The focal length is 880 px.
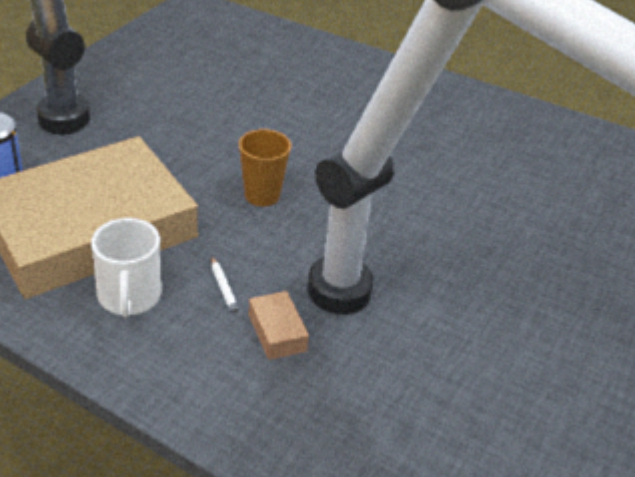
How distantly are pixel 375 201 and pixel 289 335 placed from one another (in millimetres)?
331

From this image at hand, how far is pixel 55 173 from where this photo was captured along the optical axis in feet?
3.994

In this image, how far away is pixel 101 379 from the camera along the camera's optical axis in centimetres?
102.8

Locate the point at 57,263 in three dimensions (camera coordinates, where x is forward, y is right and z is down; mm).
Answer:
(1105, -334, 33)

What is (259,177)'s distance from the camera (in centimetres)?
124.7

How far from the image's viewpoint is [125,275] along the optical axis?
1.049m

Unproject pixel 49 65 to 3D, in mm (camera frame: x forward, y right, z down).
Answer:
(1318, -418, -269)

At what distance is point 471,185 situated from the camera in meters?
1.371

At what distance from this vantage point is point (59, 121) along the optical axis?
1365 mm

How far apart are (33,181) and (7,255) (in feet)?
0.422

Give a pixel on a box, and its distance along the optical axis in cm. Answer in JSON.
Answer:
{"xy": [75, 207], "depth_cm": 116.5}

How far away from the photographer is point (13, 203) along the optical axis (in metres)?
1.161

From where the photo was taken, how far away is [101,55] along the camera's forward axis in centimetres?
158.8

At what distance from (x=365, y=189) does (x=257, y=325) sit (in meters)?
0.223

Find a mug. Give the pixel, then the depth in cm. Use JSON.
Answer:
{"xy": [127, 275], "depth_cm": 105.1}
